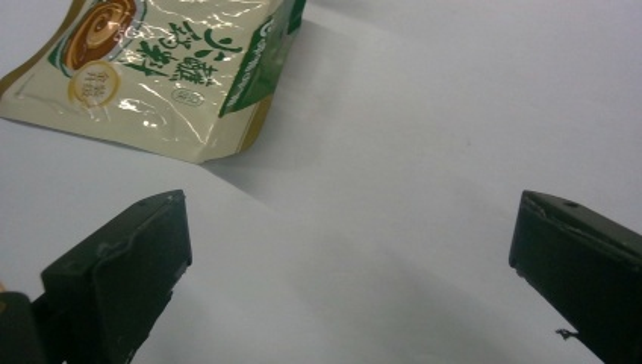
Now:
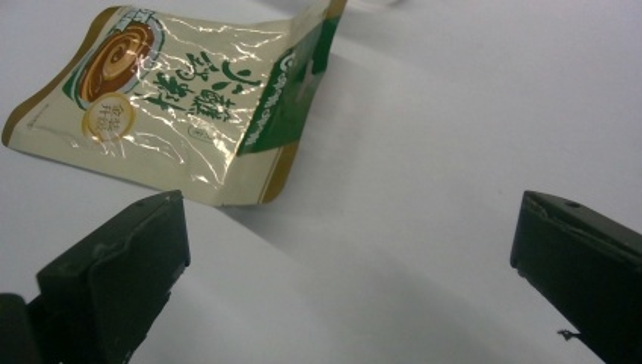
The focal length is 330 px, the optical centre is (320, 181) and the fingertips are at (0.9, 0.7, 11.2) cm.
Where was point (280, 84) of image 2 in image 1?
[260, 49]
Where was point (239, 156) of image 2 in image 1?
[221, 117]
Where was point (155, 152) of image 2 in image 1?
[140, 116]
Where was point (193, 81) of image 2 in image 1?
[175, 49]
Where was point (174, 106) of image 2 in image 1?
[158, 73]
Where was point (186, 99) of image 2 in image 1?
[170, 66]
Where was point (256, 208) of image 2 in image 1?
[236, 161]
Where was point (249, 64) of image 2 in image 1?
[230, 32]
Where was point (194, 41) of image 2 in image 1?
[176, 11]
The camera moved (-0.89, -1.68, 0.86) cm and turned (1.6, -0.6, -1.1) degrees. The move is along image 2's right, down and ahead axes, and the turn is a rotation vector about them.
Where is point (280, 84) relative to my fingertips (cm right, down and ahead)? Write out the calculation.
Match in image 1: (260, 49)
Lens distortion: small
Without the rotation = (260, 49) rotated by (-1.6, 0.6, 1.1) degrees = (267, 59)
Disparity in y = 59 - 84 = -25 px
Pixels from centre = 59 - 181 = -122 px
Depth = (focal length * move down - pixels from centre * move ahead) / disparity = (330 * (-1.68) - (-122) * 0.86) / (-25) = (-554.4 - (-104.92)) / (-25) = -449.48 / (-25) = 18.0 cm
Right of the camera = (x - centre x) * depth / focal length = (280 - 320) * 18.0 / 330 = -2.2 cm
Down from the camera = (y - centre y) * depth / focal length = (84 - 181) * 18.0 / 330 = -5.3 cm
From the fingertips = (right, down, depth) - fingertips = (-2.2, -5.3, 18.0) - (0.9, 0.7, 11.2) = (-3.1, -6.0, 6.8) cm
Would the fingertips close on that exact spot? no
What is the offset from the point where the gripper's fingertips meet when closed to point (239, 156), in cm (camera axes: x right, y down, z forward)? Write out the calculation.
Match in image 1: (221, 117)
Lens distortion: small
Without the rotation = (221, 117) rotated by (-1.6, 0.6, 1.1) degrees = (226, 125)
Disparity in y = 125 - 156 = -31 px
Pixels from centre = 125 - 181 = -56 px
Depth = (focal length * move down - pixels from centre * move ahead) / disparity = (330 * (-1.68) - (-56) * 0.86) / (-31) = (-554.4 - (-48.16)) / (-31) = -506.24 / (-31) = 16.3 cm
Right of the camera = (x - centre x) * depth / focal length = (239 - 320) * 16.3 / 330 = -4.0 cm
Down from the camera = (y - centre y) * depth / focal length = (156 - 181) * 16.3 / 330 = -1.2 cm
From the fingertips = (right, down, depth) - fingertips = (-4.0, -1.2, 16.3) - (0.9, 0.7, 11.2) = (-4.9, -1.9, 5.1) cm
Would the fingertips close on that exact spot? no
